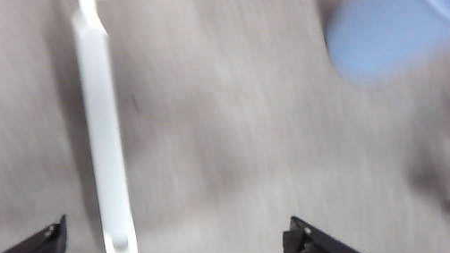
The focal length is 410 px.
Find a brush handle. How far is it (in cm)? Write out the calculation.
Location: (92, 46)
Edges: (90, 142), (120, 138)
Size in pixels = √((120 - 90)² + (142 - 138)²) = 30 px
Physical size ≈ 1.9 cm
Distance = focal length × physical size / size in pixels = 410 × 1.9 / 30 = 26.0 cm
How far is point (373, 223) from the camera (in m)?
0.29
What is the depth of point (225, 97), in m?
0.30
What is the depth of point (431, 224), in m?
0.30
